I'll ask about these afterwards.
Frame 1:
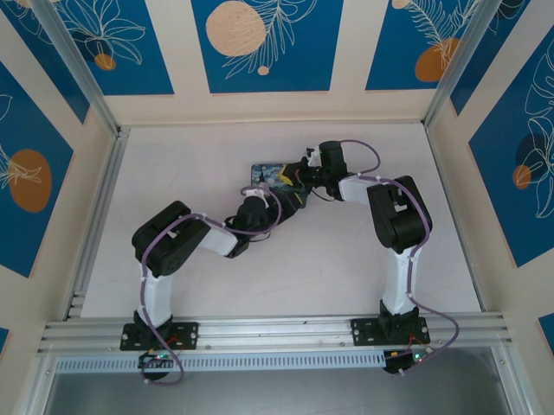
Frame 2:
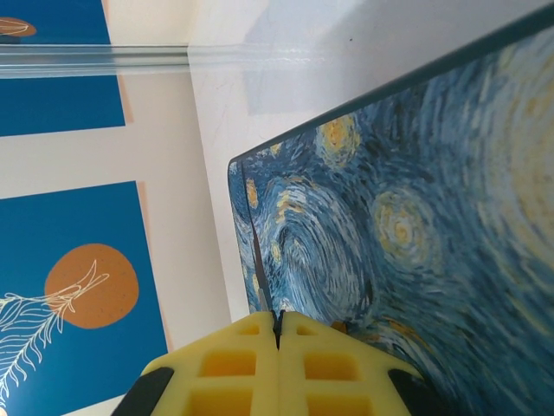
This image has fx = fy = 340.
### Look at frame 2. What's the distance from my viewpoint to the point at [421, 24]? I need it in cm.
About 14 centimeters.

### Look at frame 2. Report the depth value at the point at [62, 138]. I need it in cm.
About 62 centimeters.

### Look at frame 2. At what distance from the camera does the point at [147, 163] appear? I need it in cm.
About 67 centimeters.

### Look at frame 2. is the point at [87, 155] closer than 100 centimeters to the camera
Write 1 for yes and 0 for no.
1

